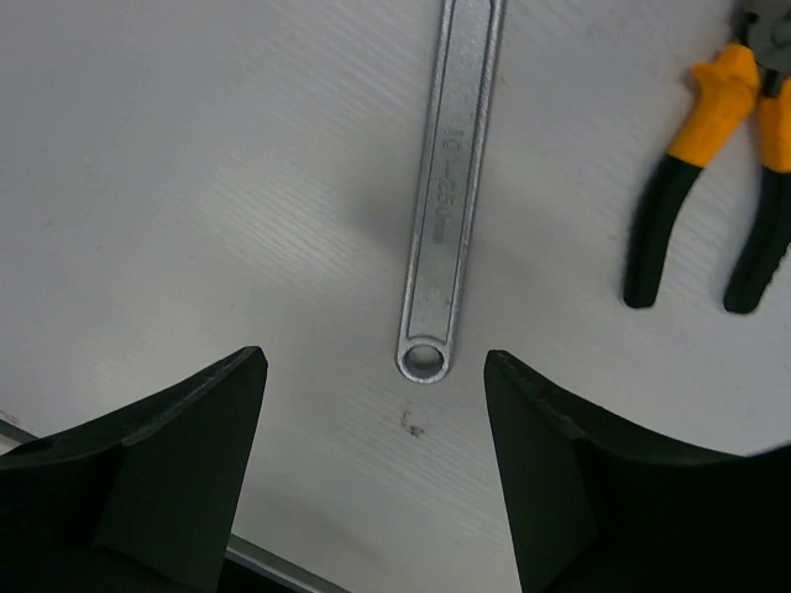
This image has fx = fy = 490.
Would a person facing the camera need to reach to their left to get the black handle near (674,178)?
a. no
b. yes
b
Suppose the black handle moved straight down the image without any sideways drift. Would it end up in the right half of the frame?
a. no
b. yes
b
